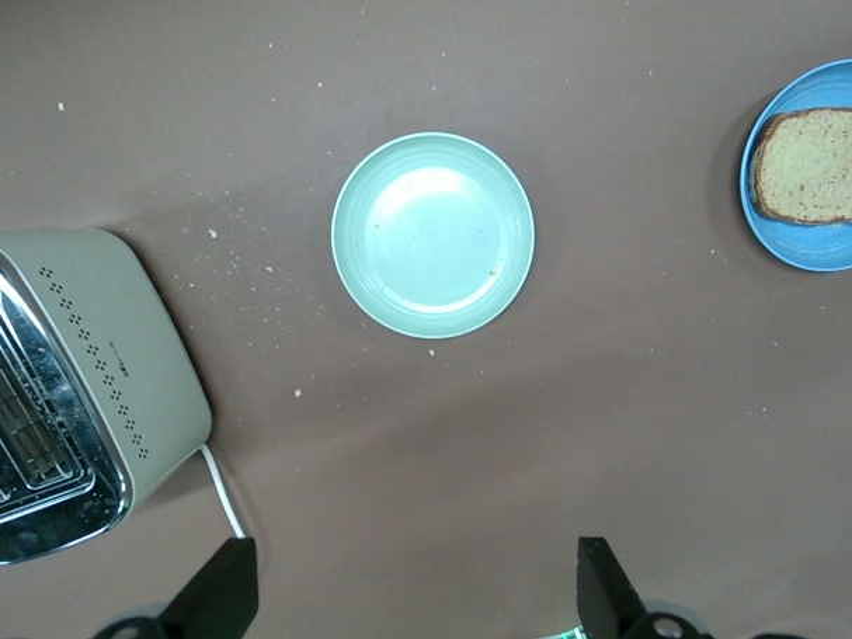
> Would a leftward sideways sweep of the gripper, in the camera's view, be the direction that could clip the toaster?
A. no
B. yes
B
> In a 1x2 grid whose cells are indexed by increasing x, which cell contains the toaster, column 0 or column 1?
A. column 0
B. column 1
A
